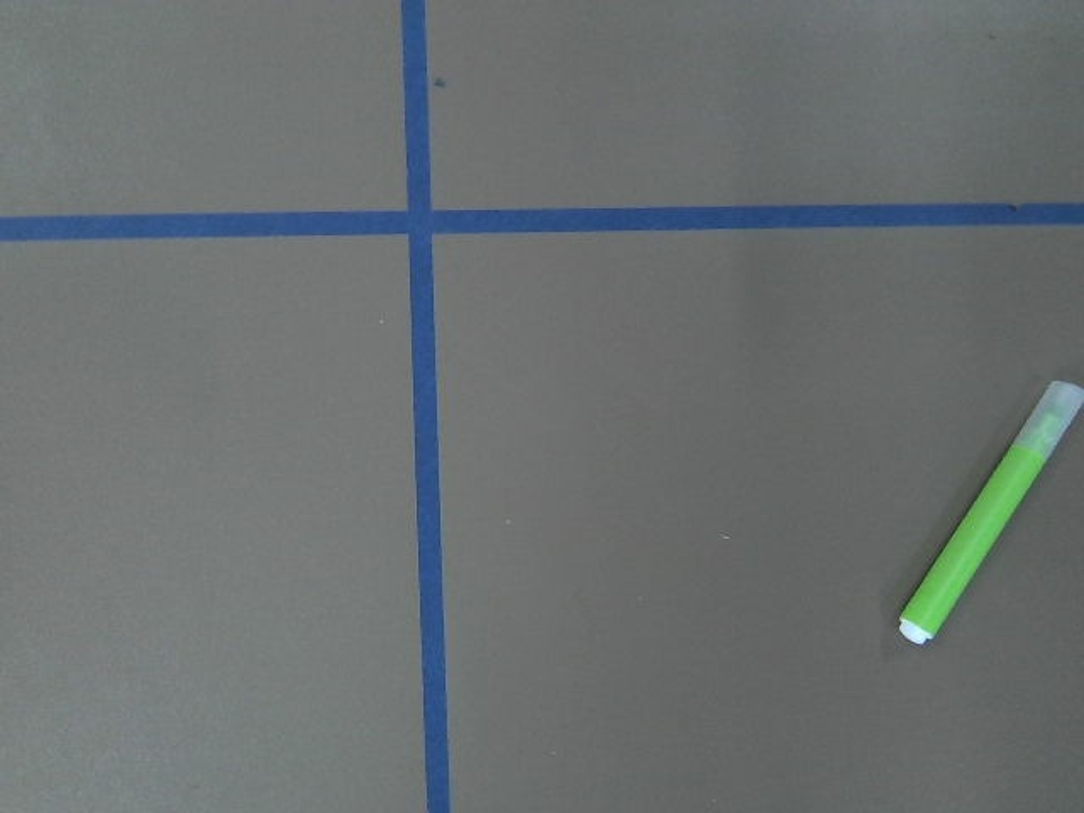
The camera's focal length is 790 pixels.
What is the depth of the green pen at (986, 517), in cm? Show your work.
Real size ≈ 13.5 cm
Edges: (908, 639), (1073, 385)
Size in pixels = √((1073 − 908)² + (639 − 385)²) = 303 px
Distance = focal length × real size / size in pixels = 790 × 13.5 / 303 = 35.2 cm
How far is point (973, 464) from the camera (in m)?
0.358
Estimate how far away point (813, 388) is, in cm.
35.2
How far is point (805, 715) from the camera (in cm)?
35.5
